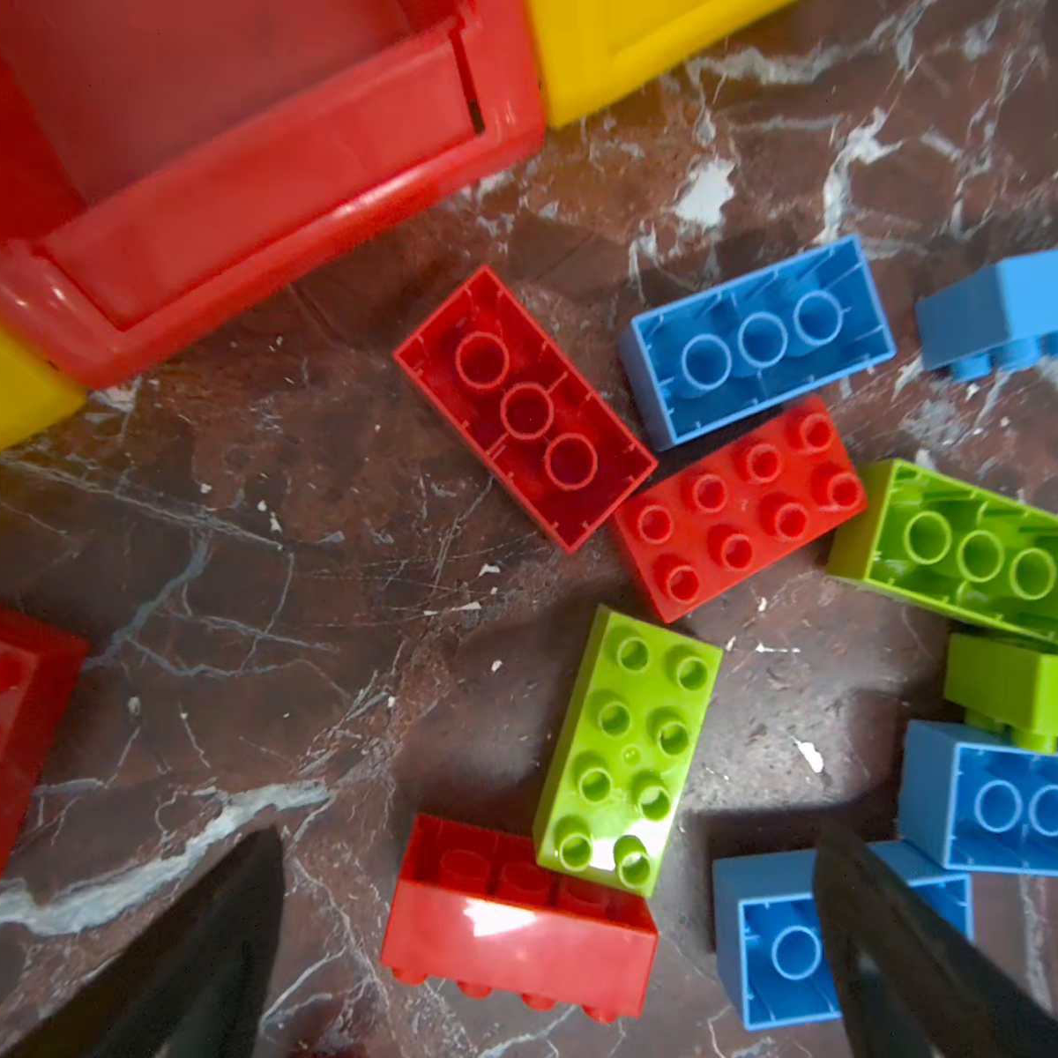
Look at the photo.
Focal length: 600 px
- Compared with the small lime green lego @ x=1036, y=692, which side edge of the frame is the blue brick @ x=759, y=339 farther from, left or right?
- Right.
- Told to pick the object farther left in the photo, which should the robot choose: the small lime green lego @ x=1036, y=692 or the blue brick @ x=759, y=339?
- The blue brick.
